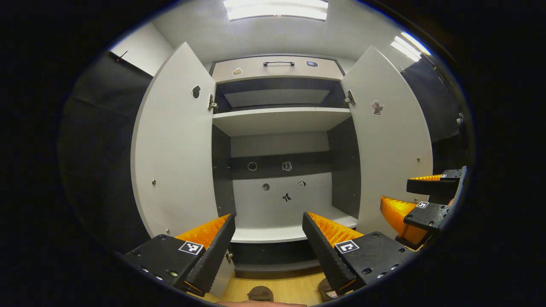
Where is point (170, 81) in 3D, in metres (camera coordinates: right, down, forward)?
(-0.202, -0.168, 0.175)

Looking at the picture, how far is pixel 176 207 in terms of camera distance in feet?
0.641

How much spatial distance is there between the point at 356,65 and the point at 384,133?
301mm

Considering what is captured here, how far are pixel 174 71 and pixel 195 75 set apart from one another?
102 mm

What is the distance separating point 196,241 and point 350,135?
55.1 centimetres

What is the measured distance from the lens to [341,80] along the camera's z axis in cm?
44.0

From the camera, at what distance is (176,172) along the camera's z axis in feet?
0.717

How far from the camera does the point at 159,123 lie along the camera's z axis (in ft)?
0.555

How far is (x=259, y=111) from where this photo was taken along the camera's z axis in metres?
0.406

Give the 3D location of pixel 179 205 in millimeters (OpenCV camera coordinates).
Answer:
(-183, 114, 208)

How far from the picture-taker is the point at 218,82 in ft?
1.417

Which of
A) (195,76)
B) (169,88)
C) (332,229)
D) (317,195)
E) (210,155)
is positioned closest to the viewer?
(332,229)

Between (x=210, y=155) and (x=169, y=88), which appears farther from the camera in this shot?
(x=210, y=155)

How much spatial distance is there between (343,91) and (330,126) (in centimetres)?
19.7

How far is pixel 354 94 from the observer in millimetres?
385

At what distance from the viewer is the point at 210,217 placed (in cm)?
32.6

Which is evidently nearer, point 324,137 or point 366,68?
point 366,68

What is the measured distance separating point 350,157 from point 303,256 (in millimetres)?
502

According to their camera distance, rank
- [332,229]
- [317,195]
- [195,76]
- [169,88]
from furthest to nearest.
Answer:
[317,195], [195,76], [169,88], [332,229]

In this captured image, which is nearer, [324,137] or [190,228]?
[190,228]

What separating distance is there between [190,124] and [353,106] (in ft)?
1.716

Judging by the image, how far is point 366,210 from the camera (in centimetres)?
33.5

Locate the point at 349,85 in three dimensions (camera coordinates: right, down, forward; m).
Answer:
(0.297, -0.304, 0.393)
